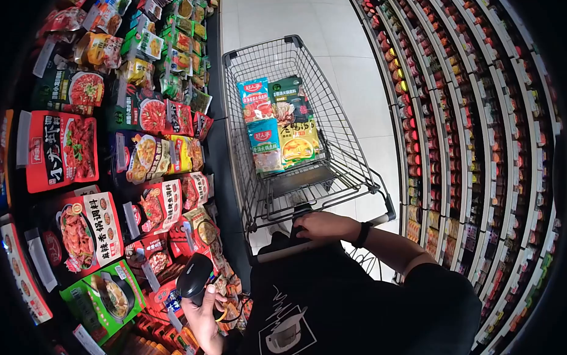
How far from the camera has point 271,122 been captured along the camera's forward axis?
94.0 centimetres

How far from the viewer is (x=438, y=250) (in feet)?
3.19

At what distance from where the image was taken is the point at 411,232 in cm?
134.2

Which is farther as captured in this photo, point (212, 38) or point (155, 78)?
point (212, 38)

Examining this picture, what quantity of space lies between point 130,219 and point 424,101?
70.75 inches

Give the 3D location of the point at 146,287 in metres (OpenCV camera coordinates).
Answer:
(-0.505, 0.405, 0.464)

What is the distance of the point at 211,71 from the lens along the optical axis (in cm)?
125.2

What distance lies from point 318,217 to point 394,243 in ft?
0.73

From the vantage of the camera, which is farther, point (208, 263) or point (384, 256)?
point (384, 256)

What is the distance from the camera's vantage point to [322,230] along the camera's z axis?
468mm

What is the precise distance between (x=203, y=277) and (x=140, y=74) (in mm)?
722

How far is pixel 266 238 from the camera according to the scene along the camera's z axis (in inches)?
58.68

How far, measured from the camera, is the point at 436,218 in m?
1.08

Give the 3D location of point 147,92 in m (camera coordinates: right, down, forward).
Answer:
(-0.526, -0.330, 0.531)

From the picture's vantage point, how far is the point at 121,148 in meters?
0.37

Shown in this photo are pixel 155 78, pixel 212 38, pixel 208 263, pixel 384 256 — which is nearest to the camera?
pixel 208 263

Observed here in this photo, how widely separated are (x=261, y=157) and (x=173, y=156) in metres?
0.45

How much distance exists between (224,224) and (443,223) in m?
1.70

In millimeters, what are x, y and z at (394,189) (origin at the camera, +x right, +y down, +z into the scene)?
(1065, 111, 1567)

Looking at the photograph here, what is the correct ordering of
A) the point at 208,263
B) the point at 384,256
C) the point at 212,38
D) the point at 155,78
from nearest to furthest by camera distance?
the point at 208,263 → the point at 384,256 → the point at 155,78 → the point at 212,38

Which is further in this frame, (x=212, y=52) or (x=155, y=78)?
(x=212, y=52)

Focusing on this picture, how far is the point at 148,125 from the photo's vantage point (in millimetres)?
537

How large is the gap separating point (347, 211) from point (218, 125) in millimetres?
1215
